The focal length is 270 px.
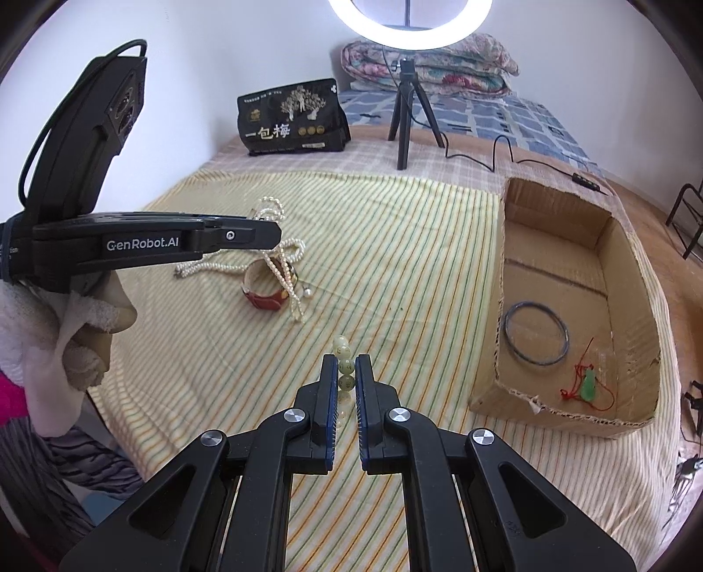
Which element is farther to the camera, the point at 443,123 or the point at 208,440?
the point at 443,123

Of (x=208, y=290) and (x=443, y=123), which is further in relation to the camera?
(x=443, y=123)

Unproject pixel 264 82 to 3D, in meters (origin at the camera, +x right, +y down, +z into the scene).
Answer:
(-0.252, -0.649, 0.623)

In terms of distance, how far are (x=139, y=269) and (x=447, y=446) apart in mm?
460

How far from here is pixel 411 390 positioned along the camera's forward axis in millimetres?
195

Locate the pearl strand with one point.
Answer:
[288, 273]

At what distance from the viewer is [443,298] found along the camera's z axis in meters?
0.241

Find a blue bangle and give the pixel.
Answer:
[535, 331]

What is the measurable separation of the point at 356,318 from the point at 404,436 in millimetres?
173

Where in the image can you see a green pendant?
(588, 383)

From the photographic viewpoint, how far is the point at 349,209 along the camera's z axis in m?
0.343

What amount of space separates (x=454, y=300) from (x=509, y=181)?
0.165 m

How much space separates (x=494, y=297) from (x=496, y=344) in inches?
2.42

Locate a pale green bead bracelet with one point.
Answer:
[344,352]

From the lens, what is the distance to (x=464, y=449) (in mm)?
64

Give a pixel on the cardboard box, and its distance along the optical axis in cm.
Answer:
[553,219], 25.6 cm

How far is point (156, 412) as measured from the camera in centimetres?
20.1

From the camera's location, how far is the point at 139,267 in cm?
34.2

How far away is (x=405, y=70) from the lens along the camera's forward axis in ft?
1.073

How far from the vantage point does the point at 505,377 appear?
0.179 m

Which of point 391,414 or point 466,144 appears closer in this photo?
point 391,414

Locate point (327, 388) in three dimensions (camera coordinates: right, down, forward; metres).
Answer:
(-0.007, 0.034, 0.093)
